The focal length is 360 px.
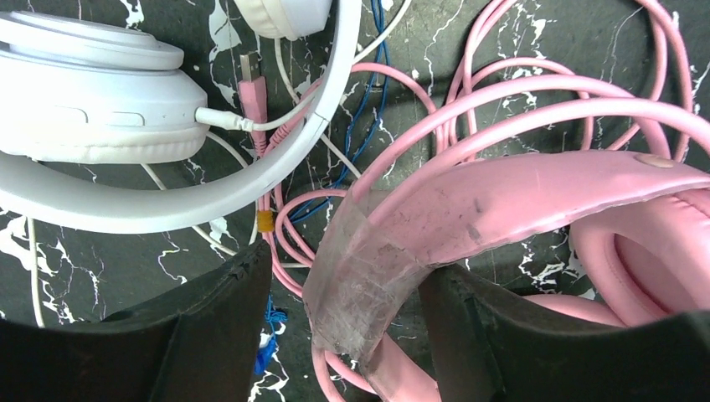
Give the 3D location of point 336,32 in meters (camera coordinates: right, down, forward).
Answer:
(-0.004, -0.063, 0.132)

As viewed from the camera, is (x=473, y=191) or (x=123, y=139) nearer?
(x=473, y=191)

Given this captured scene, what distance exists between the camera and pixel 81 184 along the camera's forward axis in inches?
6.66

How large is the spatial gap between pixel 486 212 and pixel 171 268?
20.5cm

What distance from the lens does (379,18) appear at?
172 millimetres

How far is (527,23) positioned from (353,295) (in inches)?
6.14

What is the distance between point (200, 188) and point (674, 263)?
0.191m

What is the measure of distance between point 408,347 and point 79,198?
22.2 centimetres

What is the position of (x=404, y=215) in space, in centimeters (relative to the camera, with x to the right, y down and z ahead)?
(1.8, 0.4, 11.6)

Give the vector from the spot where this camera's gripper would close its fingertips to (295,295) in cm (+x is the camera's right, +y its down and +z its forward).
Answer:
(-3.3, 4.3, 9.3)

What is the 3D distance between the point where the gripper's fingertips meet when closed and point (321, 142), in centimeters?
7.2

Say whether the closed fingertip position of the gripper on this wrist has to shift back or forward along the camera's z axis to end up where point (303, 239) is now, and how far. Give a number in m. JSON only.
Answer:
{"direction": "forward", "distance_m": 0.072}

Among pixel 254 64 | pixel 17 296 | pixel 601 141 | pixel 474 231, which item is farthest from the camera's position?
pixel 17 296

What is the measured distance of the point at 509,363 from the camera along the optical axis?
0.201 feet

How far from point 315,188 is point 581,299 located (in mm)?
172

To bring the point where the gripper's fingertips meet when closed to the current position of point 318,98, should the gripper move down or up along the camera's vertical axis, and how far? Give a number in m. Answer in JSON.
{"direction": "up", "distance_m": 0.060}

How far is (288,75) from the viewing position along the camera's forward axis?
0.184m

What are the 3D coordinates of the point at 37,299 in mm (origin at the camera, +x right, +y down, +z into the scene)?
(-209, 64, 239)

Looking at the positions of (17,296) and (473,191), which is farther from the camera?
(17,296)

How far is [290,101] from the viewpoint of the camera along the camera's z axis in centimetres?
18.9

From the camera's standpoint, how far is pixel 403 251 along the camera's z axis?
112 mm

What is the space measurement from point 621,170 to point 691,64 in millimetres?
142

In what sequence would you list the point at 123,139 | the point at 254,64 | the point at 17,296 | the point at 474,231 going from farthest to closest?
the point at 17,296, the point at 254,64, the point at 123,139, the point at 474,231

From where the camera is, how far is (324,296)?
133mm

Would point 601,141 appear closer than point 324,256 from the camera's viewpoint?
No

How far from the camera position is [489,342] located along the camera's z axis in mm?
70

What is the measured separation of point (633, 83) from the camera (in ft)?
0.617
